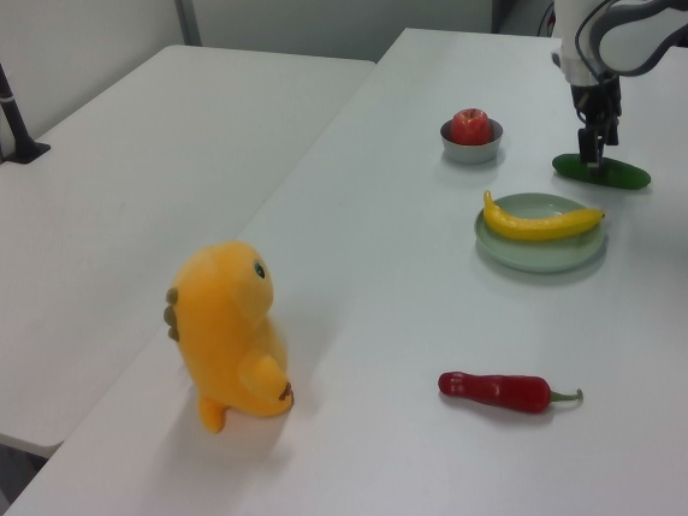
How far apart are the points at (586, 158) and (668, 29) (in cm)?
28.6
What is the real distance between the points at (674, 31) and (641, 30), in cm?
4.0
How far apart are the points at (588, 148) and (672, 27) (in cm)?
27.1
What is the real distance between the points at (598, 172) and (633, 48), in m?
0.288
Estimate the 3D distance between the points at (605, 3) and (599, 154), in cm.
25.0
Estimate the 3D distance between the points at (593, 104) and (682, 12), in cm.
24.8
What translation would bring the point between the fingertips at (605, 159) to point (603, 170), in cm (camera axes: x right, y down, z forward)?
-1.8, 2.2, -4.4
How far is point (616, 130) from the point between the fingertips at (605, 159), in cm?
5.4
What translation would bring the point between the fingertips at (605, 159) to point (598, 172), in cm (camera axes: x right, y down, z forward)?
-2.7, 2.6, -4.5
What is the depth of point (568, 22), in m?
1.094
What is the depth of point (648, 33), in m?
0.964
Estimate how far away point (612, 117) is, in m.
1.224
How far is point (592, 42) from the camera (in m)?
1.028
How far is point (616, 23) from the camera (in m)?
0.980
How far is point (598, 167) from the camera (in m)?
1.219
